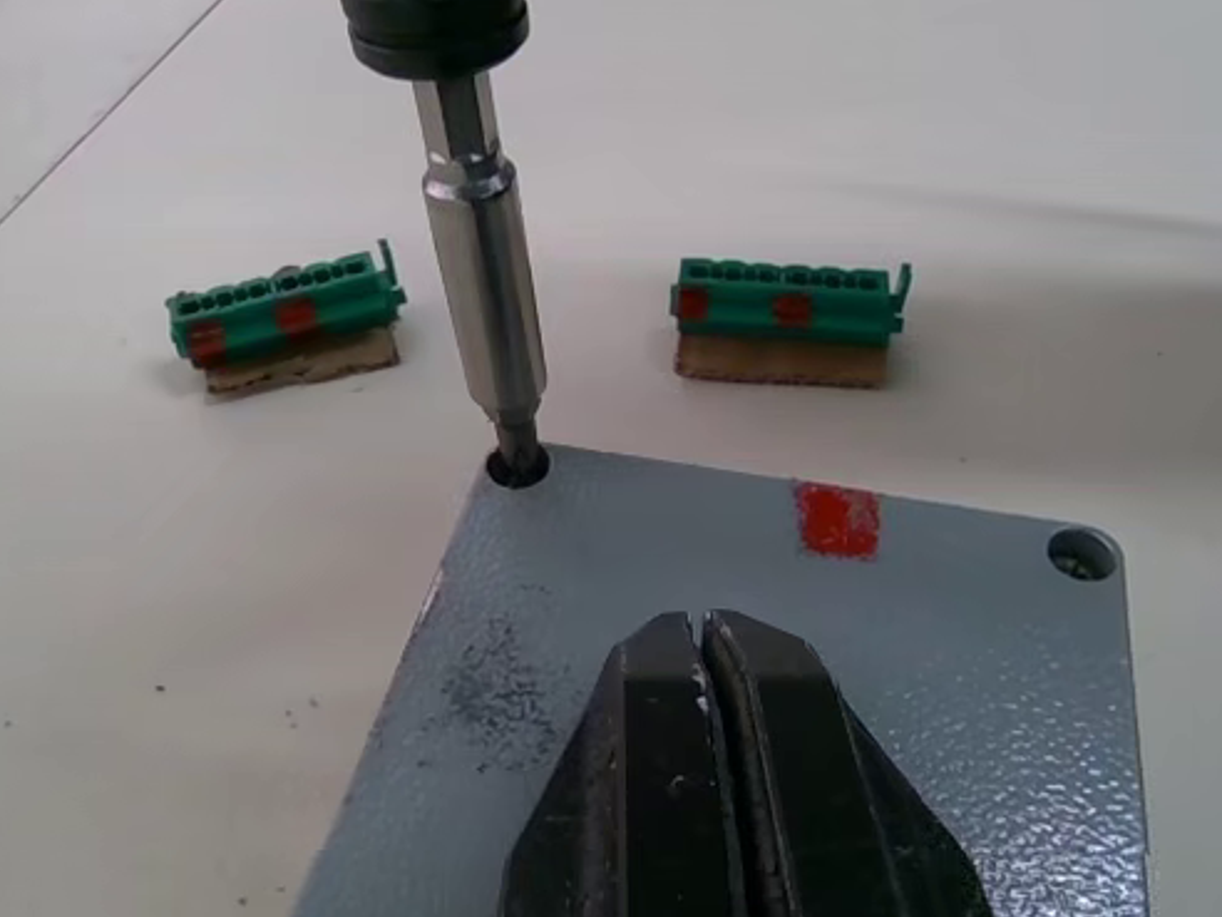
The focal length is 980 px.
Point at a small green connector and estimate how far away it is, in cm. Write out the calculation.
Location: (264, 316)
Opposite edges: (172, 339), (395, 281)
Apparent size = √((395 - 172)² + (339 - 281)²) = 230 px
Physical size ≈ 4.7 cm
Depth = focal length × physical size / apparent size = 980 × 4.7 / 230 = 20.0 cm
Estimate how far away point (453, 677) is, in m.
0.101
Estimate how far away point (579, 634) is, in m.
0.104
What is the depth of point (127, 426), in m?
0.201
